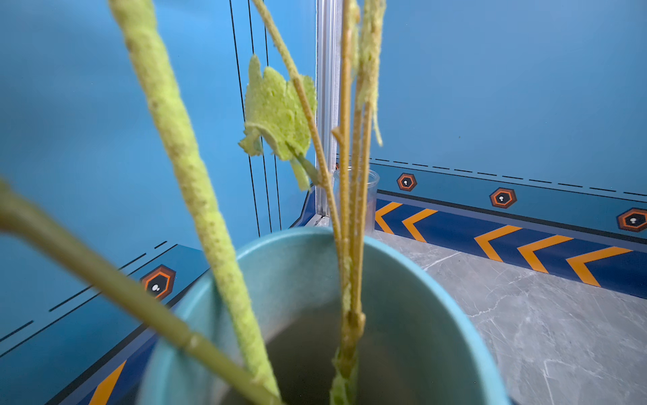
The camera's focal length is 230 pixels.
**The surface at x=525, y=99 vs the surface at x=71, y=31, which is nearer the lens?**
The closer one is the surface at x=71, y=31.

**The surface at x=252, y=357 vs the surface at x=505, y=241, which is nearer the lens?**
The closer one is the surface at x=252, y=357.

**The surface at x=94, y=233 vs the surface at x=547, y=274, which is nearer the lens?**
The closer one is the surface at x=94, y=233.

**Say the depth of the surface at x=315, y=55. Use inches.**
20.4 in.

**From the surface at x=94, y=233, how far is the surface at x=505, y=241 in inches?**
I get 28.1 in.

